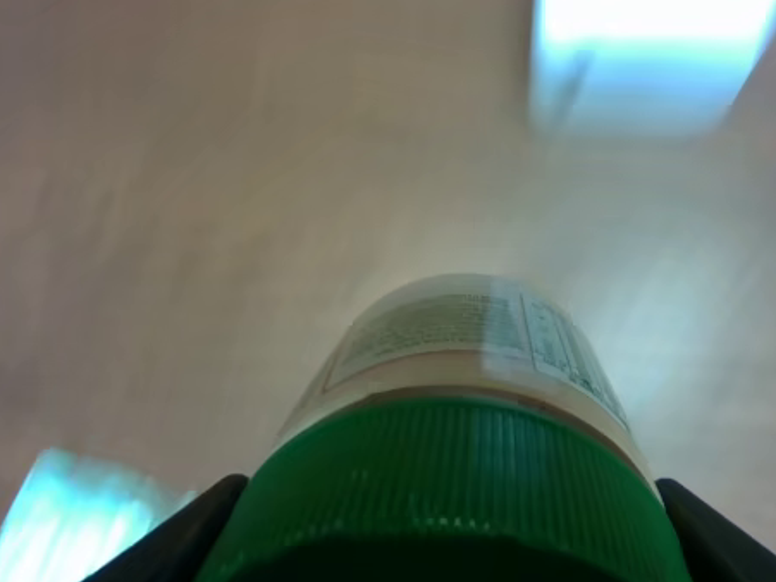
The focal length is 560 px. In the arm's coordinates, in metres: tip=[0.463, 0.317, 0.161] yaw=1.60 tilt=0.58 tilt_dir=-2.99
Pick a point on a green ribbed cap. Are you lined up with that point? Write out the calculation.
Green ribbed cap: pixel (441, 503)
Where the gripper would land: (456, 507)
Offset right in the image ≈ 0.002 m
Offset up in the image ≈ 0.008 m
Image right, in the arm's axes = (cos(yaw), sin(yaw)) = (cos(1.60), sin(1.60)) = (-0.029, 1.000)
Image up, in the arm's axes = (-sin(yaw), cos(yaw)) = (-1.000, -0.029)
Move = offset right · image right + offset up · image up = 0.002 · (-0.029, 1.000) + 0.008 · (-1.000, -0.029) = (-0.008, 0.002) m
Target = tip + move = (0.463, 0.317) + (-0.008, 0.002) = (0.455, 0.319) m
Distance to move = √((-0.008)² + 0.002²) = 0.008 m
Lined up (within 0.02 m)? 0.008 < 0.02, so yes
